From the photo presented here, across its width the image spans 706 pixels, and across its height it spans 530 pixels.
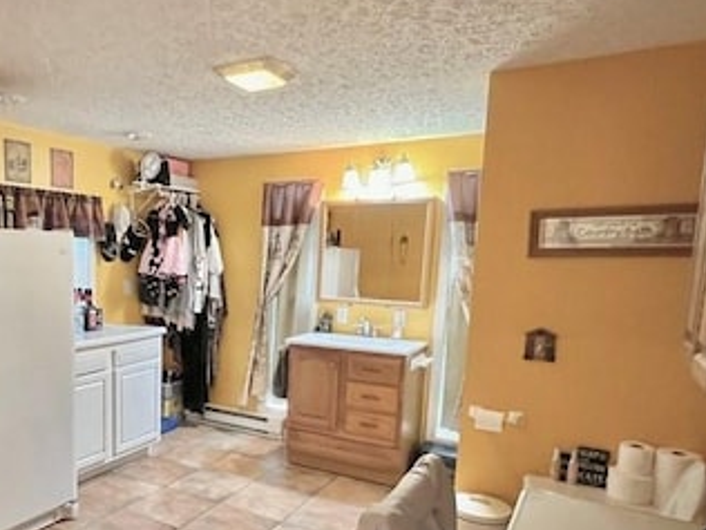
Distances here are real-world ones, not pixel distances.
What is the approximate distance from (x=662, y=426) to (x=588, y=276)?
627 millimetres

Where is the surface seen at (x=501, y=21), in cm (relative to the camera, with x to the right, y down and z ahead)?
(45, -78, 230)

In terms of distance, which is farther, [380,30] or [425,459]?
[380,30]

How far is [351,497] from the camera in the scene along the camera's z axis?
12.2 feet

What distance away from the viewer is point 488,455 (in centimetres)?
274

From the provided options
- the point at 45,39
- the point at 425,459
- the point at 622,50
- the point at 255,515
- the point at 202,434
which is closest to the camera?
the point at 425,459

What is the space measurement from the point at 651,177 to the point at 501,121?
585 mm

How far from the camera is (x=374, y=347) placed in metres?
4.05

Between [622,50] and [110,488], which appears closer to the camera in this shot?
[622,50]

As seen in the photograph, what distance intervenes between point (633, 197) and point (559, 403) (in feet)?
2.71

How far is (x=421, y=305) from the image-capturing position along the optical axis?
443 centimetres

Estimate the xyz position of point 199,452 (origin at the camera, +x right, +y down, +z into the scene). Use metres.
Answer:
(-1.15, 1.42, 4.22)

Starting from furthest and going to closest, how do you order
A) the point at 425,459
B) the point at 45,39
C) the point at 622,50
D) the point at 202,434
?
the point at 202,434, the point at 622,50, the point at 45,39, the point at 425,459

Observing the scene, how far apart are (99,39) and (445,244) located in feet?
8.92

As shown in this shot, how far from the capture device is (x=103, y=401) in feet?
11.7

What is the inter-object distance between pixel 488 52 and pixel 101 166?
9.33 feet

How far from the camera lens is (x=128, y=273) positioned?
4561 millimetres

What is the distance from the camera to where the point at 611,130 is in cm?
263

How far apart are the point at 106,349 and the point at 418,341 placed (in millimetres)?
2183

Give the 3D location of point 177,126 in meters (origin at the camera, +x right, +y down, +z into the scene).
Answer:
(-1.11, -0.85, 3.72)

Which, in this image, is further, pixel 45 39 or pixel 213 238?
pixel 213 238

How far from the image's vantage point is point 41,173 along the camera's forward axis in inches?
146

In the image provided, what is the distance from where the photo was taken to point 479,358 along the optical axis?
2768 mm
